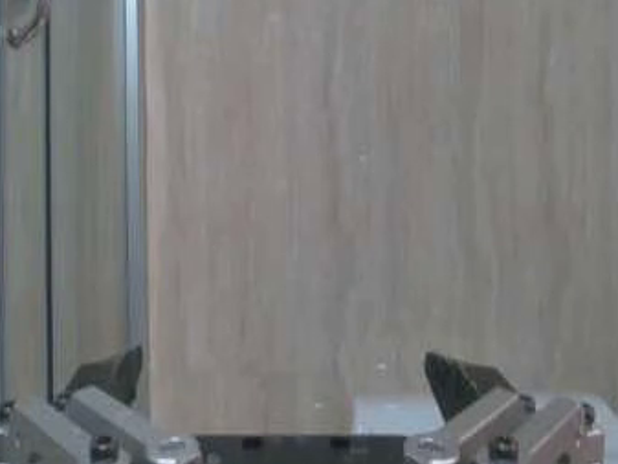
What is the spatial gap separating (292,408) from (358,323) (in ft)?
0.574

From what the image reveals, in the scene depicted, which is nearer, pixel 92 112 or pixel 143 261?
pixel 92 112

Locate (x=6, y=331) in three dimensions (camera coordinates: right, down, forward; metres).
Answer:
(-0.371, 0.091, 0.712)

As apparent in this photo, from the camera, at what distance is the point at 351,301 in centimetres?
117.3

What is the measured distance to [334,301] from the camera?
1.171 meters

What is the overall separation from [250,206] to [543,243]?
0.567 m

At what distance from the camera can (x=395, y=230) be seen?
46.19 inches

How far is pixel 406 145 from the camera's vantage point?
1.167m

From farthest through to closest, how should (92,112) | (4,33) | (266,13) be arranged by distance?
(266,13)
(92,112)
(4,33)

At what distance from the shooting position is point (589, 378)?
3.937 feet

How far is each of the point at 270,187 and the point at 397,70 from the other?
297 millimetres

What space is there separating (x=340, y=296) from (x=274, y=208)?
7.08 inches

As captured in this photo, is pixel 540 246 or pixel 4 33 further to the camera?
pixel 540 246

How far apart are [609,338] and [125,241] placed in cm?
93.5

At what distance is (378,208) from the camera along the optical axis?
117.0 cm

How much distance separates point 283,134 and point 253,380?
14.16 inches

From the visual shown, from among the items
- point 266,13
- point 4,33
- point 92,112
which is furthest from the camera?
point 266,13

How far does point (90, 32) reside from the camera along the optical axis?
0.976 metres

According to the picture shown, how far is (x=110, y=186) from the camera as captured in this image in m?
1.069

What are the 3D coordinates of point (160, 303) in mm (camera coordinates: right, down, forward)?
(-295, 105, 1166)

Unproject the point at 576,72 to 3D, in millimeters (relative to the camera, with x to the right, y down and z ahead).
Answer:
(508, -230, 1173)

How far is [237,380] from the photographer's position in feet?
3.820

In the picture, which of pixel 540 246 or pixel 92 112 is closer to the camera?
pixel 92 112
